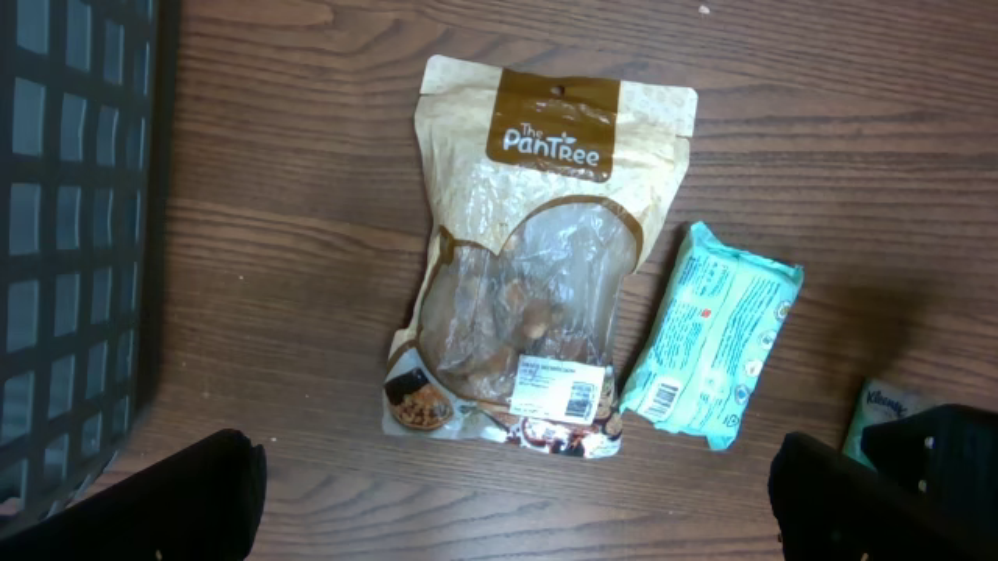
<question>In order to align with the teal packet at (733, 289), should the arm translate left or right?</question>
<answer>right</answer>
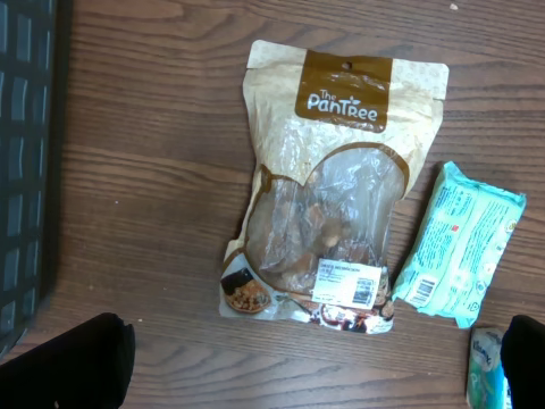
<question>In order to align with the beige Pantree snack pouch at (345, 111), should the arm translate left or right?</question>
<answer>right</answer>
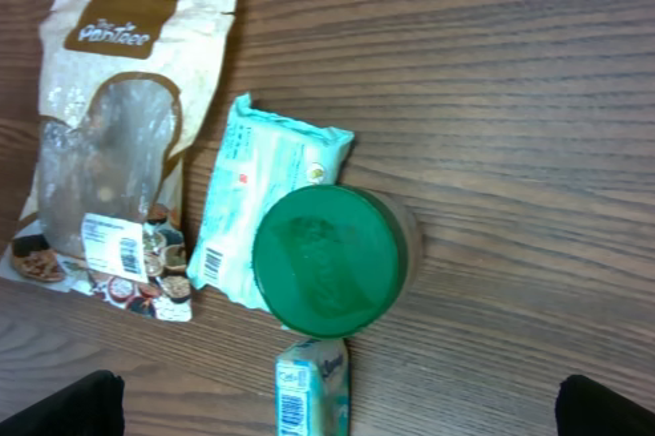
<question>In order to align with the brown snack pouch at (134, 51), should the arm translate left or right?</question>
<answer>left</answer>
